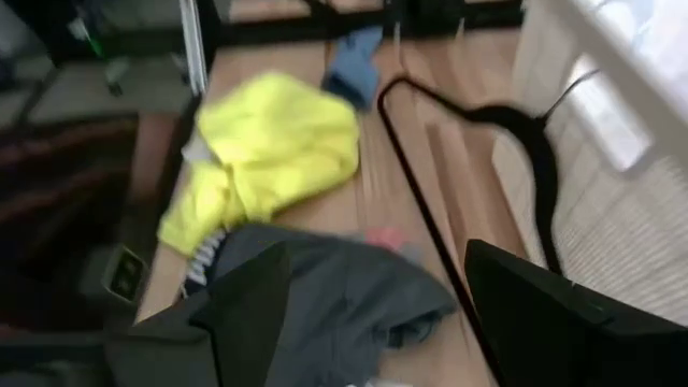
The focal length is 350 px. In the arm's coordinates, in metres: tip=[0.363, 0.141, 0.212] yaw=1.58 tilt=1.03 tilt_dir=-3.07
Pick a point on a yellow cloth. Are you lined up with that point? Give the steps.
Yellow cloth: pixel (270, 152)
Going straight down, the gripper lands at: (393, 382)
Gap right in the image ≈ -0.116 m
Gap up in the image ≈ 0.216 m
Image right, in the arm's axes = (cos(yaw), sin(yaw)) = (cos(1.58), sin(1.58)) = (-0.009, 1.000)
Image up, in the arm's axes = (-sin(yaw), cos(yaw)) = (-1.000, -0.009)
Move = gap right * image right + gap up * image up = -0.116 * (-0.009, 1.000) + 0.216 * (-1.000, -0.009) = (-0.215, -0.118) m
New position = tip + move = (0.363, 0.141) + (-0.215, -0.118) = (0.148, 0.023) m
Length of the move = sqrt((-0.215)^2 + (-0.118)^2) = 0.245 m
Lined up (within 0.02 m)? 0.245 >= 0.02, so no
